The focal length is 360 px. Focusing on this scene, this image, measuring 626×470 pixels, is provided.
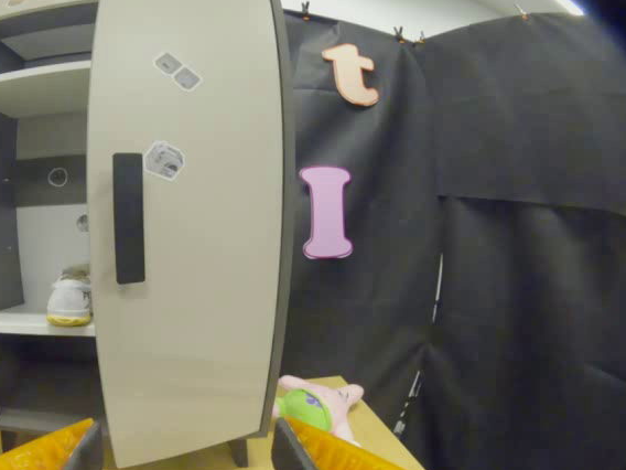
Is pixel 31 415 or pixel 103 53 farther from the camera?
pixel 31 415

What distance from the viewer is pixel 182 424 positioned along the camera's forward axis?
1.362ft

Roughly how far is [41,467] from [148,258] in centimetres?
33.3

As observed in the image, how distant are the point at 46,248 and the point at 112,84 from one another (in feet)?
1.558

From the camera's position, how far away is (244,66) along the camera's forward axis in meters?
0.428

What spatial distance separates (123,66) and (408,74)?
1.145 m

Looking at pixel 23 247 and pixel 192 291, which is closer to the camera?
pixel 192 291

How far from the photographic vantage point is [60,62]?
0.554 meters

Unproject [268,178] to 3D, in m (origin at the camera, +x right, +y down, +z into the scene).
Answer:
(-0.055, -0.085, 0.461)

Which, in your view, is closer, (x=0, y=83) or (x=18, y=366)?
(x=0, y=83)

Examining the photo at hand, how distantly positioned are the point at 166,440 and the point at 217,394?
11.5 cm

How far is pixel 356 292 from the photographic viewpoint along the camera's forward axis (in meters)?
1.160

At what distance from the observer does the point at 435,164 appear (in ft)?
4.024

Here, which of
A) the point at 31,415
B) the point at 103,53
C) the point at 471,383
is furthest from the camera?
the point at 471,383

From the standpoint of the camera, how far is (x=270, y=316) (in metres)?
0.488

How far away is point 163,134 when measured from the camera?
0.375 meters

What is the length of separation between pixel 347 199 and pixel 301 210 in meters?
0.164

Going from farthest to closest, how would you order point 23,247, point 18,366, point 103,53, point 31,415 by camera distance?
point 23,247 → point 18,366 → point 31,415 → point 103,53

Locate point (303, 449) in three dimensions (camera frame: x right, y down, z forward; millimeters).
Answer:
(4, 88, 109)

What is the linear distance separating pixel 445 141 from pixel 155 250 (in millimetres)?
1112

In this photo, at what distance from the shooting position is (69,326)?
0.391 meters

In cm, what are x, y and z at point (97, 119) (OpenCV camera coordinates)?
(-22.3, -15.9, 32.3)

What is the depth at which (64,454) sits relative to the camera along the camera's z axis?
76 millimetres
